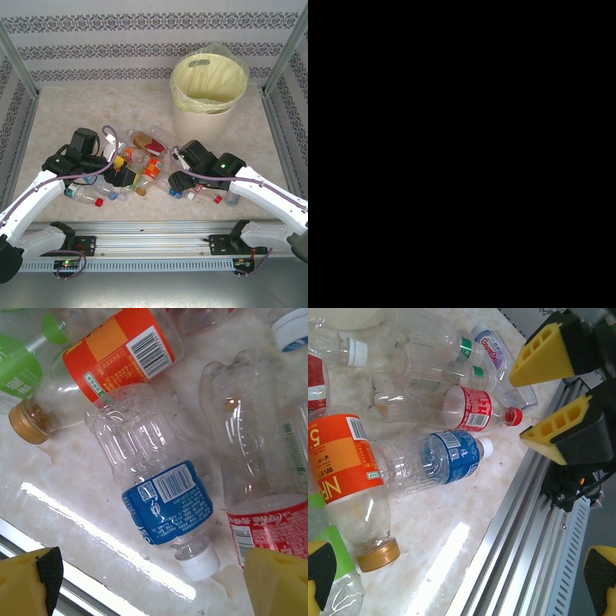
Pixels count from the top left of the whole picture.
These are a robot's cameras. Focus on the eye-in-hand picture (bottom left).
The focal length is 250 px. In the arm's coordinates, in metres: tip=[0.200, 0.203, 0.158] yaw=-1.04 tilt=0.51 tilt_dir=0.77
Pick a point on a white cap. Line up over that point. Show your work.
White cap: at (197, 563)
Spot straight below the gripper: (167, 519)
Offset right in the image ≈ 0.021 m
Offset up in the image ≈ -0.035 m
Image right, in the arm's axes = (cos(yaw), sin(yaw)) = (cos(-1.04), sin(-1.04)) = (0.506, -0.862)
Image up, in the arm's axes = (-sin(yaw), cos(yaw)) = (0.862, 0.506)
Move = offset right × image right + offset up × image up = 0.021 × (0.506, -0.862) + (-0.035) × (0.862, 0.506) = (-0.020, -0.036) m
New position = tip + move = (0.200, 0.203) + (-0.020, -0.036) = (0.180, 0.167) m
Length of the move = √((-0.020)² + (-0.036)²) = 0.041 m
Lined up already (within 0.02 m)? 0.041 ≥ 0.02, so no
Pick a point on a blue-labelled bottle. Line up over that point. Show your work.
Blue-labelled bottle: at (160, 494)
Spot straight below the gripper: (167, 519)
Offset right in the image ≈ -0.005 m
Offset up in the image ≈ 0.018 m
Image right, in the arm's axes = (cos(yaw), sin(yaw)) = (cos(-1.04), sin(-1.04)) = (0.506, -0.862)
Image up, in the arm's axes = (-sin(yaw), cos(yaw)) = (0.862, 0.506)
Move = offset right × image right + offset up × image up = -0.005 × (0.506, -0.862) + 0.018 × (0.862, 0.506) = (0.013, 0.013) m
New position = tip + move = (0.200, 0.203) + (0.013, 0.013) = (0.213, 0.216) m
Length of the move = √(0.013² + 0.013²) = 0.018 m
Lined up already (within 0.02 m)? 0.018 < 0.02, so yes
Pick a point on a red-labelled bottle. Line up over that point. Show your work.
Red-labelled bottle: at (267, 526)
Spot straight below the gripper: (167, 519)
Offset right in the image ≈ 0.068 m
Offset up in the image ≈ -0.004 m
Image right, in the arm's axes = (cos(yaw), sin(yaw)) = (cos(-1.04), sin(-1.04)) = (0.506, -0.862)
Image up, in the arm's axes = (-sin(yaw), cos(yaw)) = (0.862, 0.506)
Move = offset right × image right + offset up × image up = 0.068 × (0.506, -0.862) + (-0.004) × (0.862, 0.506) = (0.031, -0.061) m
New position = tip + move = (0.200, 0.203) + (0.031, -0.061) = (0.231, 0.142) m
Length of the move = √(0.031² + (-0.061)²) = 0.068 m
Lined up already (within 0.02 m)? 0.068 ≥ 0.02, so no
